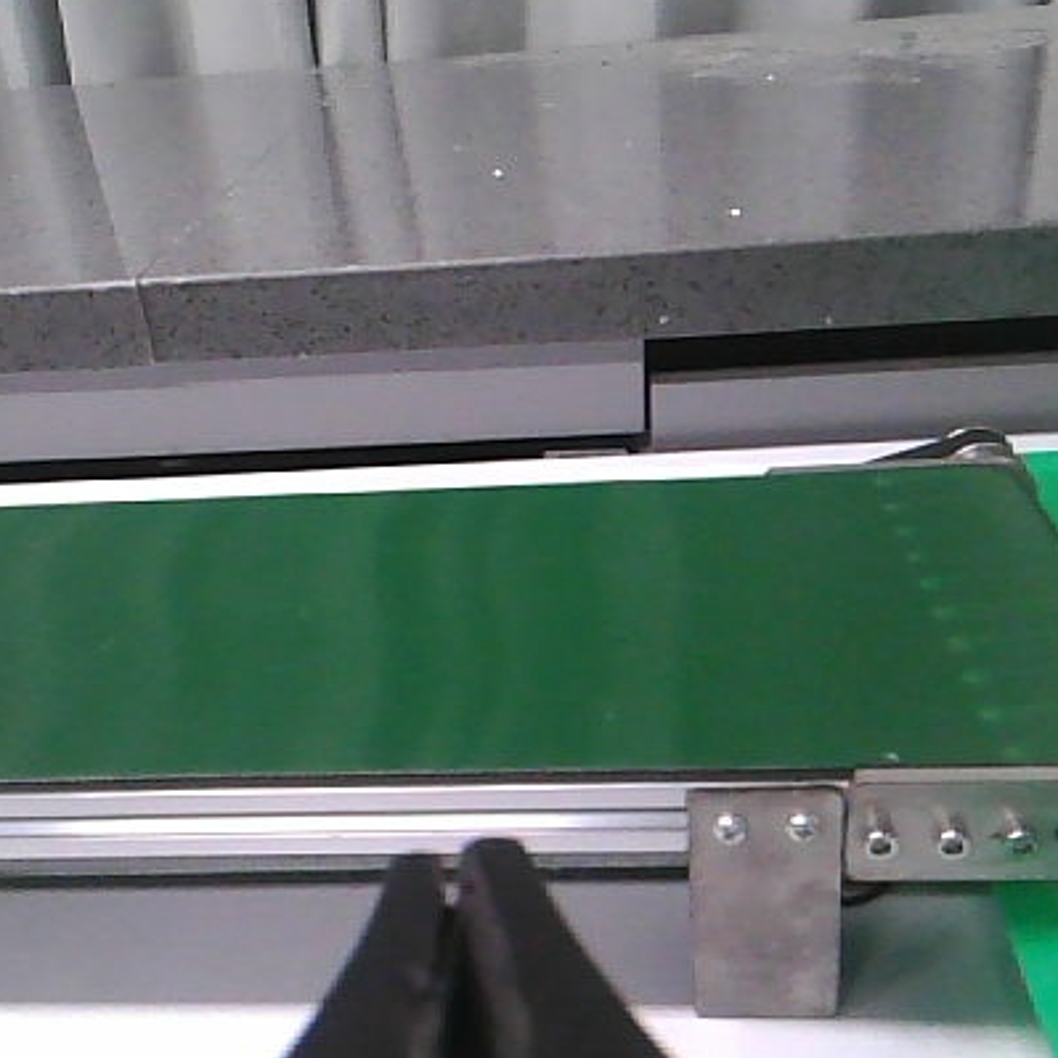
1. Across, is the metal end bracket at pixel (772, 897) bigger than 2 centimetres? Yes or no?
Yes
